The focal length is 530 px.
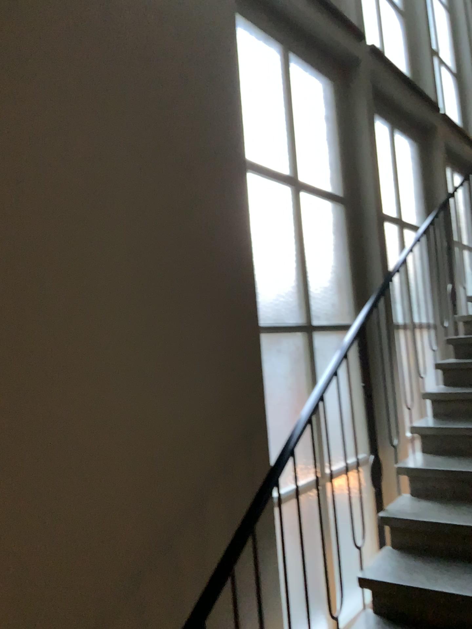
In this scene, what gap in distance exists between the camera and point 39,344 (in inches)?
58.2

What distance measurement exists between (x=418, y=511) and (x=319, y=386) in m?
0.85

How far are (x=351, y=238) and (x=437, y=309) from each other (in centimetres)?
90

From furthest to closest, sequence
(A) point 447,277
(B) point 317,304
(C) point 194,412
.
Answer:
(A) point 447,277 → (B) point 317,304 → (C) point 194,412

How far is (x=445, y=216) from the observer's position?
4.27 metres

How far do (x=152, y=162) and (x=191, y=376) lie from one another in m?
0.79

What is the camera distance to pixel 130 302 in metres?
1.76

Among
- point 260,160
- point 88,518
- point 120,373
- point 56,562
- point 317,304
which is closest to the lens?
point 56,562

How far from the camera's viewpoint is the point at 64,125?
5.34 ft

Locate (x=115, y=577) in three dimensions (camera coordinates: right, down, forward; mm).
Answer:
(-361, 815, 1597)

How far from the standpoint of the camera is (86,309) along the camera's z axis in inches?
63.8

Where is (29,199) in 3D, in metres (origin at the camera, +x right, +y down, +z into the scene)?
(-0.58, -0.31, 1.50)

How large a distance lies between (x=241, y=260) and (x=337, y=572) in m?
2.01

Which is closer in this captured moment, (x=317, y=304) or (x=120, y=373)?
(x=120, y=373)

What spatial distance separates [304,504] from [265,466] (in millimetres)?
595

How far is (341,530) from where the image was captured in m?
3.17

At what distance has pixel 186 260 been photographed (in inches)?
79.2

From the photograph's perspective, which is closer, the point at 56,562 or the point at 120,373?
the point at 56,562

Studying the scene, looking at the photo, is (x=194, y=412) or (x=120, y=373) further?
(x=194, y=412)

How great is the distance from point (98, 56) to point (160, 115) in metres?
0.30

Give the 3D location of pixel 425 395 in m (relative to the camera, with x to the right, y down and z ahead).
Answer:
(1.20, 0.55, 3.33)

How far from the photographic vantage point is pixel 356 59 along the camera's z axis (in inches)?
149

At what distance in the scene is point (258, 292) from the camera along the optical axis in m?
2.81
